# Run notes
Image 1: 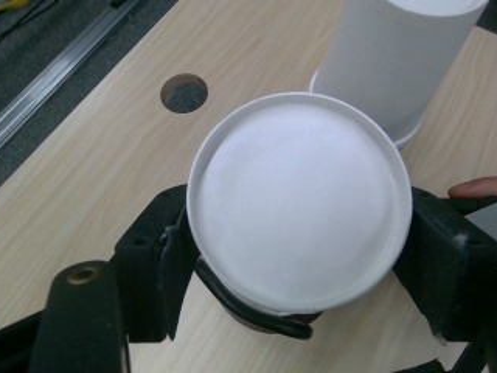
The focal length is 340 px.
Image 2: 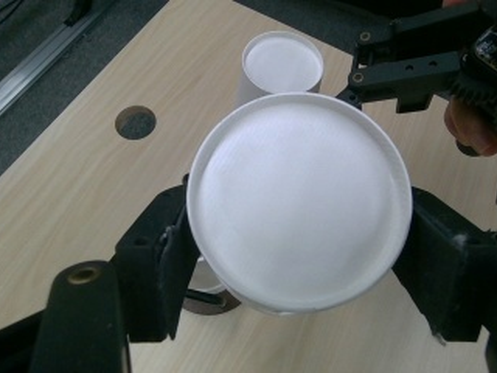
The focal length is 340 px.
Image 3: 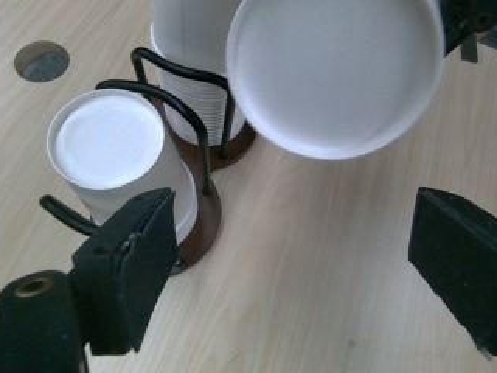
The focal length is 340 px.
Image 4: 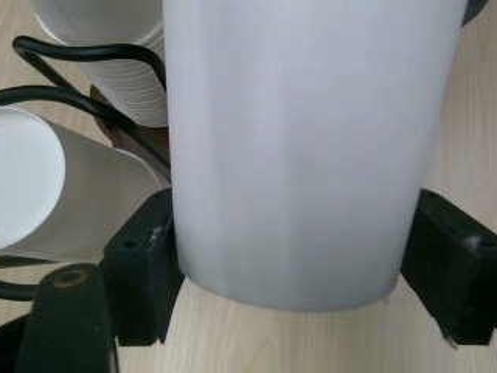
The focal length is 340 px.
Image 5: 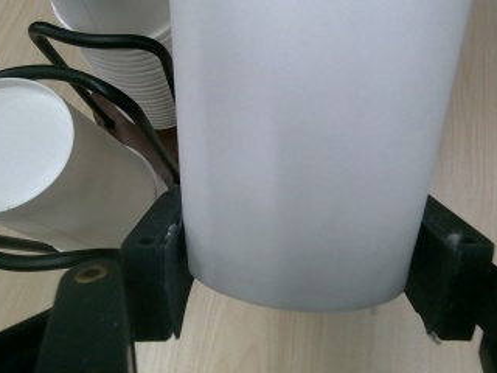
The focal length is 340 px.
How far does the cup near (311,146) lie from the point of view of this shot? 5.7 centimeters
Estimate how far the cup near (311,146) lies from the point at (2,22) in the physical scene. 37.6 centimeters
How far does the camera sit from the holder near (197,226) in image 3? 28.9 centimeters
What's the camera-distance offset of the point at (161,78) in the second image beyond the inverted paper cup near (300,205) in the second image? 37.1 centimeters
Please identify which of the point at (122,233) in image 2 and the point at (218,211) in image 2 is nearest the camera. The point at (218,211) in image 2
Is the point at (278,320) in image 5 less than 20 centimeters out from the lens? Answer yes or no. No
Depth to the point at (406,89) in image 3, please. 8.6 centimeters
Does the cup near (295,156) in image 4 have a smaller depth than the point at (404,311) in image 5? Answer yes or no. Yes
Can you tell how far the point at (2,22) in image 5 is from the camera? 31.3 centimeters
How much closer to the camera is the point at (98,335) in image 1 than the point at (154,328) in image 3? 21.7 centimeters
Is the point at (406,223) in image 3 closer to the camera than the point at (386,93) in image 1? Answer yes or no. No
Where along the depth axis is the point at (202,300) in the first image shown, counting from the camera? 28.3 centimeters
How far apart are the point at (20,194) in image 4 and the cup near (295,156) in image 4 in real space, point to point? 11.8 centimeters
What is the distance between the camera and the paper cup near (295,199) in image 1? 8.4 centimeters
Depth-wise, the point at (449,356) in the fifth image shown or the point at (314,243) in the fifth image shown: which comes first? The point at (314,243) in the fifth image shown
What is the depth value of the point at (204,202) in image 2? 8.3 centimeters
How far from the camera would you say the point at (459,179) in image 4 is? 26.7 centimeters
